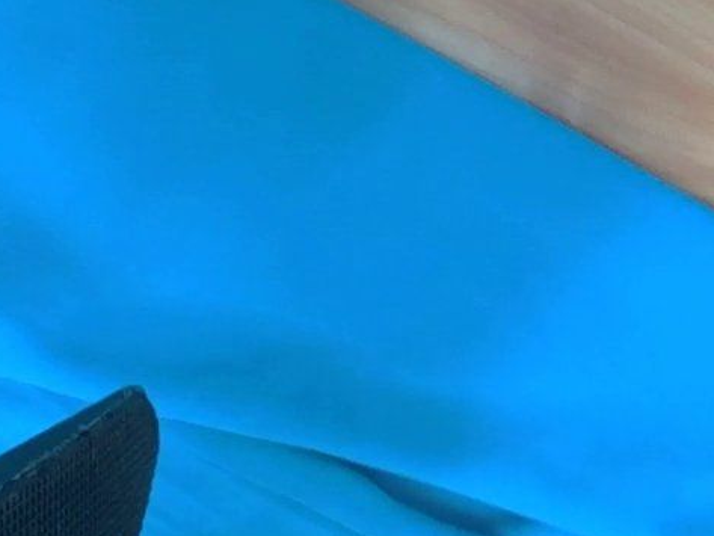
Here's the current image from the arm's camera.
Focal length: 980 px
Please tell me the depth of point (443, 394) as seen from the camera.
10.2 inches
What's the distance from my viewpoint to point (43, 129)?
8.4 inches
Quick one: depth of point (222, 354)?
9.5 inches
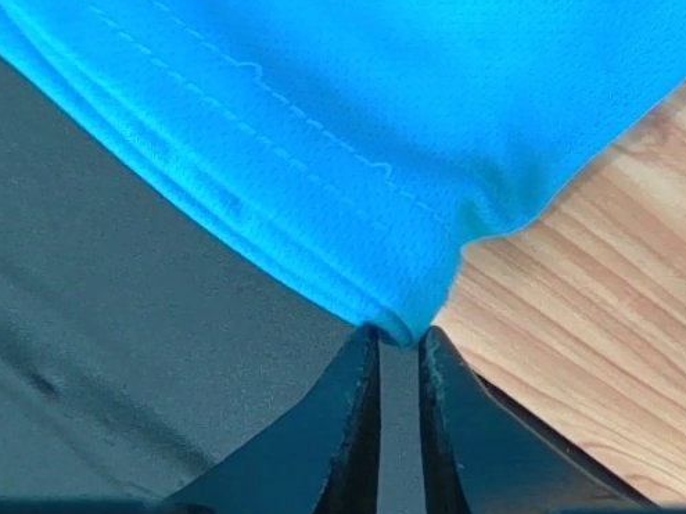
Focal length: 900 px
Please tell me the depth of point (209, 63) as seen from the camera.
5.9 inches
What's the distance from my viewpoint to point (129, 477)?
7.8 inches
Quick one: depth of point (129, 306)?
7.1 inches
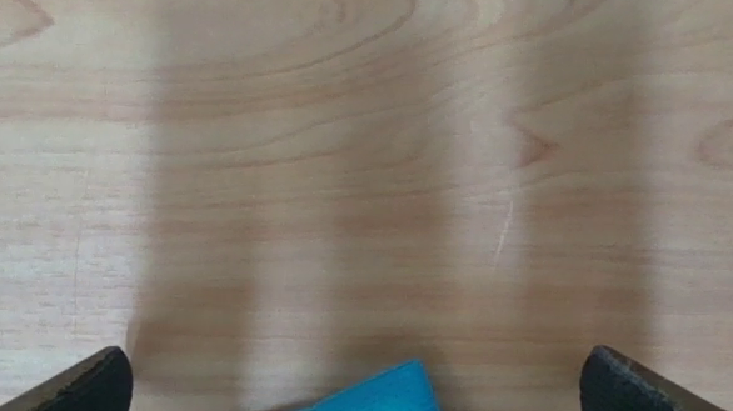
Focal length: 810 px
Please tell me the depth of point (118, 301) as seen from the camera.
5.9 inches
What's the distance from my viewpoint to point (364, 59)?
5.5 inches
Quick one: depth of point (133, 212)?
5.7 inches
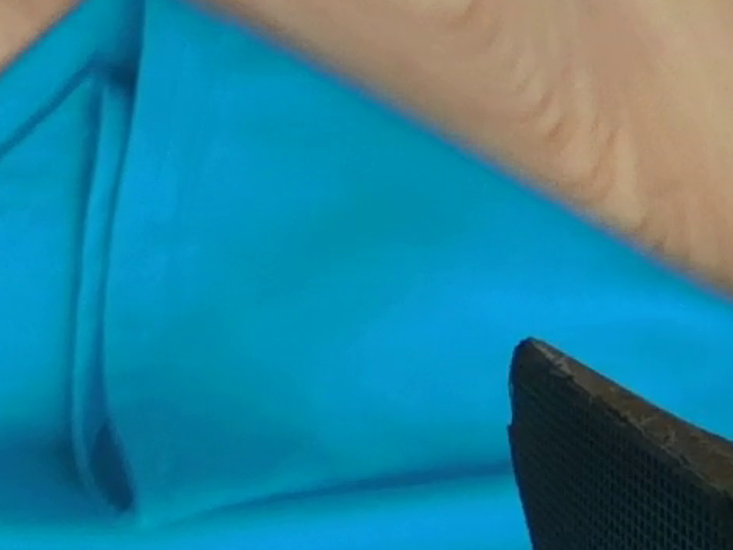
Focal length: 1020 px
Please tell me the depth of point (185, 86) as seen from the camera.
9.1 inches
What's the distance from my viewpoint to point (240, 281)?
10.3 inches
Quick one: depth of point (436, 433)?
12.2 inches
